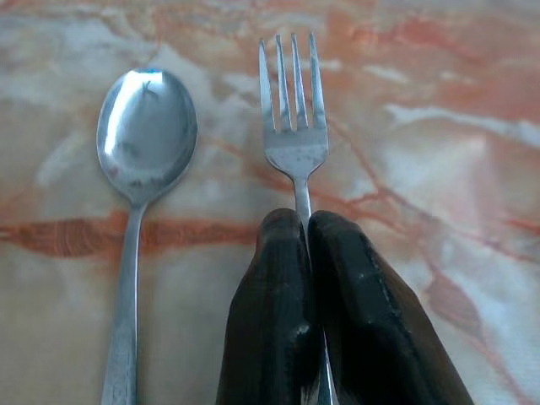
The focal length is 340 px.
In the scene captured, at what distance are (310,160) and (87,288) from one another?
8.8 centimetres

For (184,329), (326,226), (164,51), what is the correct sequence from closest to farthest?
(326,226) < (184,329) < (164,51)

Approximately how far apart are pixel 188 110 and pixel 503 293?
0.464ft

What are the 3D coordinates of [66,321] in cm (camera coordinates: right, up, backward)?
(-6.0, -3.5, -10.1)

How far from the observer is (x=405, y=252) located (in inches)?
4.76

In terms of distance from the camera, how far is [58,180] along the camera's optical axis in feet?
0.42

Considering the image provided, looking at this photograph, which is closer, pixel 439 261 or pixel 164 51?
pixel 439 261

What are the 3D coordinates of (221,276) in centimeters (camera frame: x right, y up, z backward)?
(-1.5, -2.4, -11.0)

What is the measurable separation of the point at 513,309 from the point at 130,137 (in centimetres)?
15.6

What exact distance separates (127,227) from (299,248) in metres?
0.07

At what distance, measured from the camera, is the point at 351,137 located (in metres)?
0.14

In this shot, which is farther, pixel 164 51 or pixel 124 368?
pixel 164 51

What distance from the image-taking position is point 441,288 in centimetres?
11.4

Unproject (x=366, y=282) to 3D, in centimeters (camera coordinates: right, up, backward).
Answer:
(1.8, -1.4, -6.1)

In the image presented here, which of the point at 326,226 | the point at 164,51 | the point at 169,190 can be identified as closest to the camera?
the point at 326,226

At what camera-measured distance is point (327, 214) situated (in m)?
0.09

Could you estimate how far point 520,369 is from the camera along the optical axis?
0.10 m

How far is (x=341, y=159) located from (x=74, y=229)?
100mm

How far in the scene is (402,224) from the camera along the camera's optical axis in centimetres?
12.6

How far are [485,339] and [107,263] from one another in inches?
4.81

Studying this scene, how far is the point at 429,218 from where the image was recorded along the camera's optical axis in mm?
127

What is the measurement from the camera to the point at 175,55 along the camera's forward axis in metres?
0.17

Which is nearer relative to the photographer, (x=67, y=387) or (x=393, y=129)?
(x=67, y=387)
